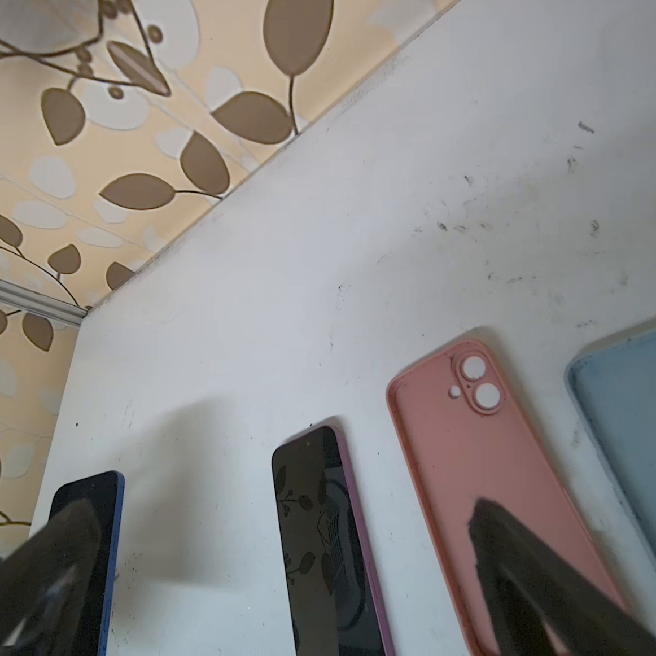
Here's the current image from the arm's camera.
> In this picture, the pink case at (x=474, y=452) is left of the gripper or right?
It's right for the pink case at (x=474, y=452).
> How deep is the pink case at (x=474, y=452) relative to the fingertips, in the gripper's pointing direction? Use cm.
10.1 cm.
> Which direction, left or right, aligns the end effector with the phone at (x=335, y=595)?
Right!
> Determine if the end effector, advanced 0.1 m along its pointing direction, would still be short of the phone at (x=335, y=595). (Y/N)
N
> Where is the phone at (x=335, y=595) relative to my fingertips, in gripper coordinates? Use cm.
Measured from the fingertips in the gripper's frame, the phone at (x=335, y=595) lies 3.6 cm to the right, 17.8 cm down and 8.2 cm forward.
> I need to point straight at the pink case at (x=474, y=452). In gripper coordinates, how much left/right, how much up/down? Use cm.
You'd move 11.3 cm to the right and 8.0 cm down.
